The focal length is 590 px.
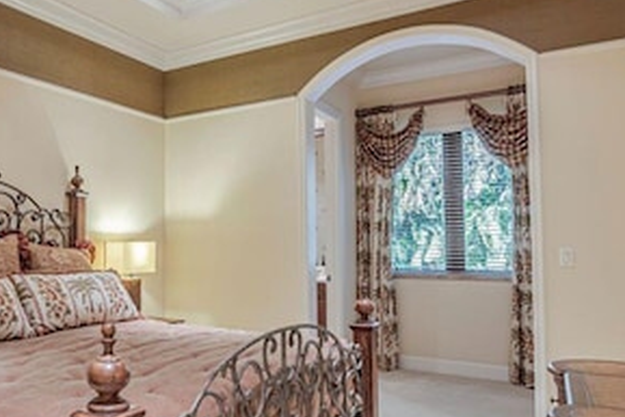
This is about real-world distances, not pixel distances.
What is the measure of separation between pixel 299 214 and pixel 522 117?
2281mm

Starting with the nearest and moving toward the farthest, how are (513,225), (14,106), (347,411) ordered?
(347,411)
(14,106)
(513,225)

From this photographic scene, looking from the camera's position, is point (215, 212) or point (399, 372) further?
point (399, 372)

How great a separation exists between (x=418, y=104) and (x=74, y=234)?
3.66 m

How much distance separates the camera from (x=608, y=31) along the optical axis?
13.2ft

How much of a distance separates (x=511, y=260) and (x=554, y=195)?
196 centimetres

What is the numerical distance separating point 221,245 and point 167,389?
3.13m

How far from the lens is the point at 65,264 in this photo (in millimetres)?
3606

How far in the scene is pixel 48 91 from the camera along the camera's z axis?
4083 millimetres

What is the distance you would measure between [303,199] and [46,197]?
199 cm

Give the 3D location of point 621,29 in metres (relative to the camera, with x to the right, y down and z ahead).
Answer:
(1.73, -1.05, 4.00)

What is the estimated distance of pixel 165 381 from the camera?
207cm

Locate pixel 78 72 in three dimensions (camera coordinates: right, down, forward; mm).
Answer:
(-1854, -1080, 4384)

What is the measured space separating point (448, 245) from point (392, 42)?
239 centimetres

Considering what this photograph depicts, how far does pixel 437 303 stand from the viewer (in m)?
6.21

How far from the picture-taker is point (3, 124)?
368 cm

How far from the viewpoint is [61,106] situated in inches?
165

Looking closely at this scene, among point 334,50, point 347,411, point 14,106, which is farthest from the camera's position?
point 334,50

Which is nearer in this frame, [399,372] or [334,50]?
[334,50]

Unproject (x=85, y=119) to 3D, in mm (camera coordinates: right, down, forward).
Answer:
(-1812, -707, 4410)

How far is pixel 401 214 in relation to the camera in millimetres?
6425

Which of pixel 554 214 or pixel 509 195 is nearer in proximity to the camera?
pixel 554 214

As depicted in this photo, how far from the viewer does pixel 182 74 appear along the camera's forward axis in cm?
537
